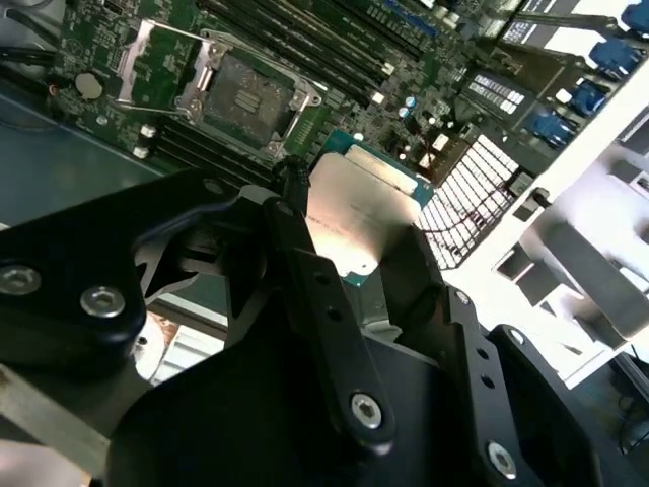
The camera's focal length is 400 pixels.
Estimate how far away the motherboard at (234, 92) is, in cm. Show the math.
Real size ≈ 32.5 cm
Edge pixels: (50, 92), (457, 92)
Size in pixels = 457 − 50 = 407 px
Depth = focal length × real size / size in pixels = 400 × 32.5 / 407 = 31.9 cm
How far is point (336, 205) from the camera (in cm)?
14.9
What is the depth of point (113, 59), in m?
0.308
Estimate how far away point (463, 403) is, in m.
0.078
